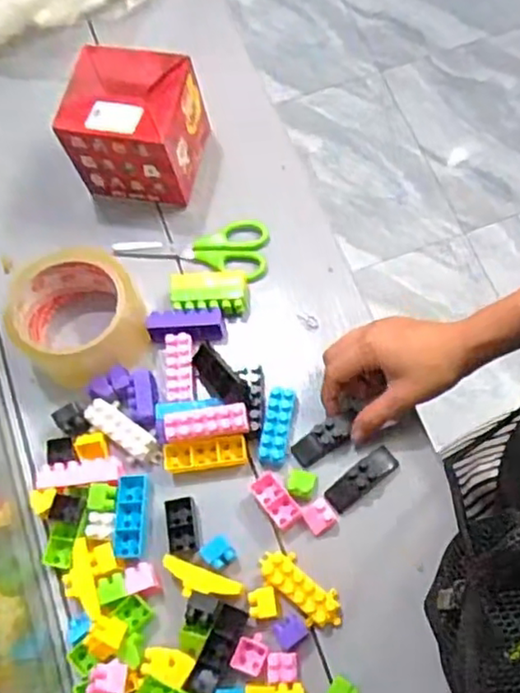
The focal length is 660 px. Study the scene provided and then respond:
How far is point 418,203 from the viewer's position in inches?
62.24

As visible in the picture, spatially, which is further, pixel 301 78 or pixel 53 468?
pixel 301 78

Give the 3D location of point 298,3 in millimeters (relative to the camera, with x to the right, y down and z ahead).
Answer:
(125, -952, 1970)

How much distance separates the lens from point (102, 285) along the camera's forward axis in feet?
1.949

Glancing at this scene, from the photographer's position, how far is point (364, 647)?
1.455ft

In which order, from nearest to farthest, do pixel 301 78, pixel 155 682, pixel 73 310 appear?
1. pixel 155 682
2. pixel 73 310
3. pixel 301 78

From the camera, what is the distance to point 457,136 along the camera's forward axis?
67.31 inches

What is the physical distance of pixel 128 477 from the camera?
50.4cm

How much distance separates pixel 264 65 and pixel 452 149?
542mm

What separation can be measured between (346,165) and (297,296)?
0.441 m

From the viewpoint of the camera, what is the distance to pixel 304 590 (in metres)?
0.446

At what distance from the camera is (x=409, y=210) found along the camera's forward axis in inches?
61.79

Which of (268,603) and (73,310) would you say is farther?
(73,310)

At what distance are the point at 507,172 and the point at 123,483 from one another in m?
1.402

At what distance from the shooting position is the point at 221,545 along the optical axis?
1.531 feet

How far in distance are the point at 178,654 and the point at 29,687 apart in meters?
0.100

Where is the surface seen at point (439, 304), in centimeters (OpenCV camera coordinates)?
(40.5, -8.8, 143.6)

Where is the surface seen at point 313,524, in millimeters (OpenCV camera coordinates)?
(40, 132, 472)

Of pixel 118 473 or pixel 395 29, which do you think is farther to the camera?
pixel 395 29

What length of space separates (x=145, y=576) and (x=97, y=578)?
3.6cm

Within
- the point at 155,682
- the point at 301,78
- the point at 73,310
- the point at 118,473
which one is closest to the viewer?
the point at 155,682

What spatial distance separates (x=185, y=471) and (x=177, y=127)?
0.286 m

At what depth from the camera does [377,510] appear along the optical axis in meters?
0.478
